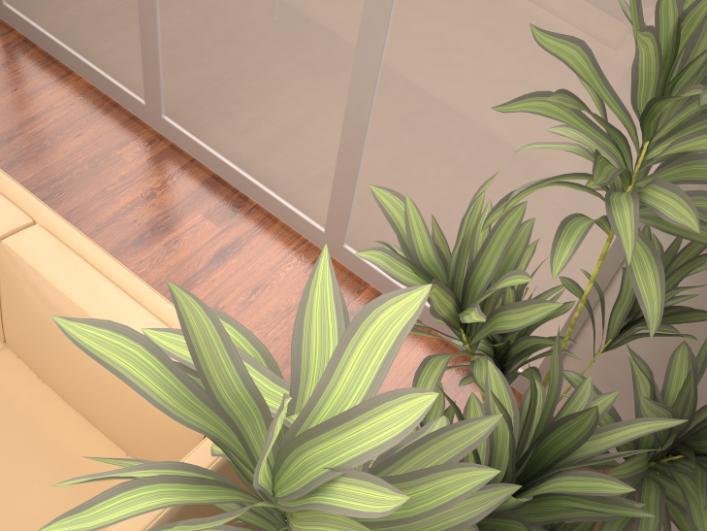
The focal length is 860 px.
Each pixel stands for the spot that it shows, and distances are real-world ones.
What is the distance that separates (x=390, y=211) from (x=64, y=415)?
1289 millimetres

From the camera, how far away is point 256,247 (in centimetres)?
357

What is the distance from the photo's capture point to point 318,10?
282cm

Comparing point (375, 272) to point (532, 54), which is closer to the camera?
point (532, 54)

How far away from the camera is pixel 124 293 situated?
2.36 metres

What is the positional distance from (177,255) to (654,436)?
7.28 feet

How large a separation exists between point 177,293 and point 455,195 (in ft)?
6.77

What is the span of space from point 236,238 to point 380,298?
8.97ft

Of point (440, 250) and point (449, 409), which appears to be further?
point (449, 409)

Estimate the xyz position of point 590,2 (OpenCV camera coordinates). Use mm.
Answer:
(601, -665, 2193)

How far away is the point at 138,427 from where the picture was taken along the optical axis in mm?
2347

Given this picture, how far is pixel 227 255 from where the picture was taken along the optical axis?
352 centimetres

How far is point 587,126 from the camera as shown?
5.84 ft

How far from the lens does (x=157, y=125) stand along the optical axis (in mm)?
3851

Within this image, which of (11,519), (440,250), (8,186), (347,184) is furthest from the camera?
(347,184)

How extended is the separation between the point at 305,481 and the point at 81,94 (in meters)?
3.40

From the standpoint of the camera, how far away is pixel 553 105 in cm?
177

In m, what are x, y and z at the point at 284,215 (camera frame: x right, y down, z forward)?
(-0.29, -0.21, 3.62)

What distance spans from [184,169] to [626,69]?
2125mm

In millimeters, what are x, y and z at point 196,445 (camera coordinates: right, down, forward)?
(-414, 473, 2248)

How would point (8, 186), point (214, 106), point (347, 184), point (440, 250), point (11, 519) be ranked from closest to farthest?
point (440, 250), point (11, 519), point (8, 186), point (347, 184), point (214, 106)

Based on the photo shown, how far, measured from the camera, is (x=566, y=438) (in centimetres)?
151

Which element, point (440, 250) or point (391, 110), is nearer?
point (440, 250)
